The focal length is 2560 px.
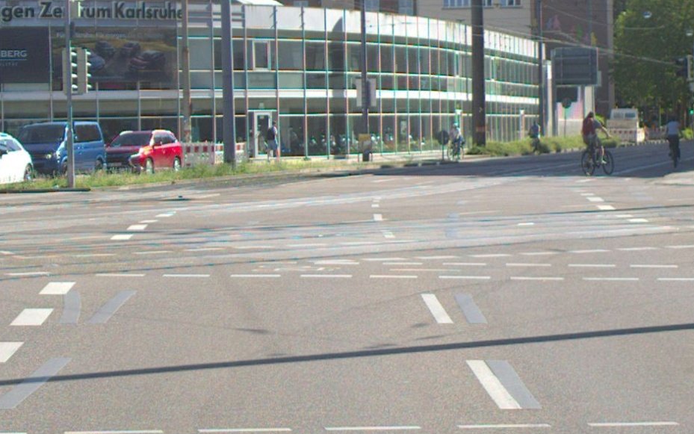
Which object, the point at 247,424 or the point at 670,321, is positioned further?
the point at 670,321

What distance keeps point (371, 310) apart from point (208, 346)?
3.41 meters

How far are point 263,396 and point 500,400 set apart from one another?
4.73 ft

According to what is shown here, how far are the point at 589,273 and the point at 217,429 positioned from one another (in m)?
12.8

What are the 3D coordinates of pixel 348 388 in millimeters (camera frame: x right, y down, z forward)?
(7, 1054, 15809)

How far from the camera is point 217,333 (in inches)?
771

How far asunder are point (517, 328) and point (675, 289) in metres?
4.45

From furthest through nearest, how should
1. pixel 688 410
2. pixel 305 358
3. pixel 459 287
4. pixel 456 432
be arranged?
pixel 459 287 > pixel 305 358 > pixel 688 410 > pixel 456 432

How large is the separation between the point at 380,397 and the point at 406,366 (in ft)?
7.02

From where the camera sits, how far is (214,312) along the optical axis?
21.6 m

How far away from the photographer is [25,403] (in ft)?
49.4

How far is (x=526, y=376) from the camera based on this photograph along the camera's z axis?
16694mm

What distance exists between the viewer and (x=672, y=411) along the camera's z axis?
48.3ft

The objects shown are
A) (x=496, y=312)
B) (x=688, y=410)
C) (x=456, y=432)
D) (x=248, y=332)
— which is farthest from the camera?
(x=496, y=312)

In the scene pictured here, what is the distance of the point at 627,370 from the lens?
17.3 m

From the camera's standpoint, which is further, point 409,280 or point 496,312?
point 409,280

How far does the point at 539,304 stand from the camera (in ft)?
74.0

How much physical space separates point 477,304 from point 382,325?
2174 mm

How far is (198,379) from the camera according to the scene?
1638 cm

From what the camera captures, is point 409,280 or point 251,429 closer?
point 251,429

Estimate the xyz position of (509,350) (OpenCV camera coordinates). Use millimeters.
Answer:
(1163, 952, 18391)

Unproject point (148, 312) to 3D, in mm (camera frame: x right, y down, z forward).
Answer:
(-1673, 802, 21549)

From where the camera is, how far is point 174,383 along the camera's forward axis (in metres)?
16.0
